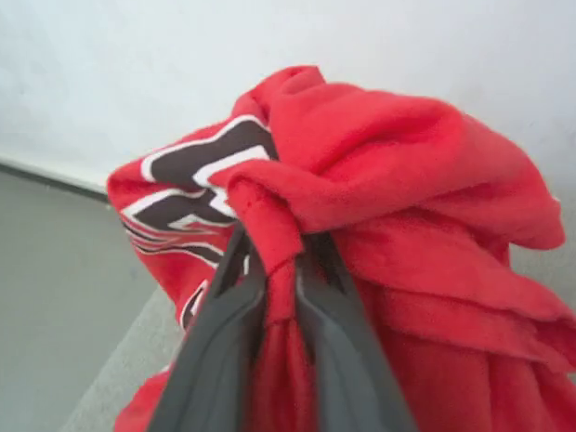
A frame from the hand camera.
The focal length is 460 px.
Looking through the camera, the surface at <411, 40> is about 14 inches away.
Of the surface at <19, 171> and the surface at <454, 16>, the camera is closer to the surface at <454, 16>.
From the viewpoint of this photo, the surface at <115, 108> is 26 inches away.
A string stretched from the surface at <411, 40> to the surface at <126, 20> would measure 13 inches.
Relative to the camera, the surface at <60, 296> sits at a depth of 31 inches.
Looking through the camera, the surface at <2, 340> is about 30 inches away.
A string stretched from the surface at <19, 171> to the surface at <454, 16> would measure 40 inches.
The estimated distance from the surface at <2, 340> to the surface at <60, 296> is 4 inches.
